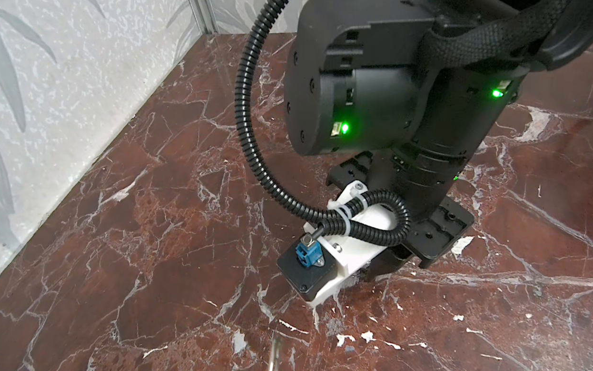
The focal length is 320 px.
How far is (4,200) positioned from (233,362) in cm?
42.3

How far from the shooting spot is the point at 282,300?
1.068 ft

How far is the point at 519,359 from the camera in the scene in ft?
0.88

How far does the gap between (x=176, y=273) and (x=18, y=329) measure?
0.20 meters

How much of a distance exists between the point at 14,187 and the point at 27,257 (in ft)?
0.35

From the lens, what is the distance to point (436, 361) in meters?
0.27

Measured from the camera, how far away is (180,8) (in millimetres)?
738

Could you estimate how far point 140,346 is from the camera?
1.023 ft

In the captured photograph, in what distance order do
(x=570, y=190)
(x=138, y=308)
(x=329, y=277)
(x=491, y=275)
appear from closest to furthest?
(x=329, y=277) < (x=491, y=275) < (x=138, y=308) < (x=570, y=190)

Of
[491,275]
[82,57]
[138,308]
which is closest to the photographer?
[491,275]

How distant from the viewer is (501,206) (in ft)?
1.19

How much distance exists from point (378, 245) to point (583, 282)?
214 millimetres

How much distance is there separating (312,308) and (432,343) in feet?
0.36

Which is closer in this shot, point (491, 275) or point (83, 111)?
point (491, 275)

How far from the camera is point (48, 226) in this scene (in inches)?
17.54

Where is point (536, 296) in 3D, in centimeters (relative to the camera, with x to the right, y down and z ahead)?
(21.1, 9.4, 29.8)

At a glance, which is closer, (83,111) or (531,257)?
(531,257)

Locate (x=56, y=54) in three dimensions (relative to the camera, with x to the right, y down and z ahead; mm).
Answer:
(-381, -192, 496)

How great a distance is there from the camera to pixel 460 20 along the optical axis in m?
0.16

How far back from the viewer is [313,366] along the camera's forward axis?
0.920ft

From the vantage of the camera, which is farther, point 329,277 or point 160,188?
point 160,188

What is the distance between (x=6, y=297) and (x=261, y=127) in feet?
1.37

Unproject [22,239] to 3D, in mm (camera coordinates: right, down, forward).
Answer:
(-427, 78, 453)
